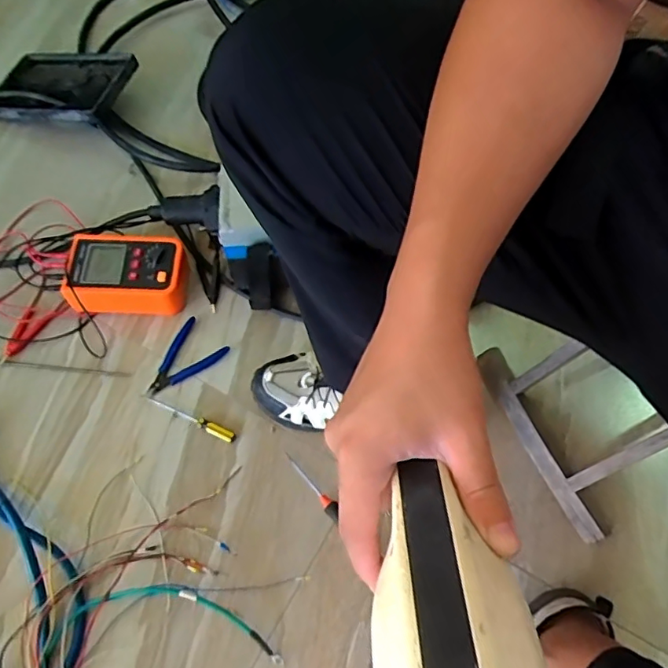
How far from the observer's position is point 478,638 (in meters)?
0.21

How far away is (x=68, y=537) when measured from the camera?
687 mm

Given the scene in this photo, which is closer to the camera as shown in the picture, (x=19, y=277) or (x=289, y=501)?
(x=289, y=501)

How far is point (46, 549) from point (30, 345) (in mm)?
298

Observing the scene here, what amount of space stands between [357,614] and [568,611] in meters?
0.23

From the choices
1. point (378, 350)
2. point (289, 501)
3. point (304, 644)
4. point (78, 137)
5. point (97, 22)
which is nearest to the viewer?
point (378, 350)

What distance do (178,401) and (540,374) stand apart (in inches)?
19.20

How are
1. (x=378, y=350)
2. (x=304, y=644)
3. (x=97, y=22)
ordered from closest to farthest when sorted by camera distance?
(x=378, y=350)
(x=304, y=644)
(x=97, y=22)

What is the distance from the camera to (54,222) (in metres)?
0.88

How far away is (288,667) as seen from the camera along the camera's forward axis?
0.62 metres

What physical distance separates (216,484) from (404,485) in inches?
19.68

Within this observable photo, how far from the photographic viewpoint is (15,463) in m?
0.73

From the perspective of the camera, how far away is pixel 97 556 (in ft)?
2.17

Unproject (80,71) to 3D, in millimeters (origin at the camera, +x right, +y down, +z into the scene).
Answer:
(-462, -480, 1007)

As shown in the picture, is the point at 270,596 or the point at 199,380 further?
the point at 199,380

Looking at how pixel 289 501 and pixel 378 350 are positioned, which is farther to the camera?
pixel 289 501

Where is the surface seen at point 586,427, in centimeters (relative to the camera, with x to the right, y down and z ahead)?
(35.1, 12.9, 76.6)

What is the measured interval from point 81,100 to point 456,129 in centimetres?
91.0

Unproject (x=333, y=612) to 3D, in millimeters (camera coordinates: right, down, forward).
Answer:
(0, 324, 642)

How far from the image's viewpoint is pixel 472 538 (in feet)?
0.81

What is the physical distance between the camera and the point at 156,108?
3.348ft

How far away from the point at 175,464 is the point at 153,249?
31.3 centimetres

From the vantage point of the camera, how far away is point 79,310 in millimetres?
810
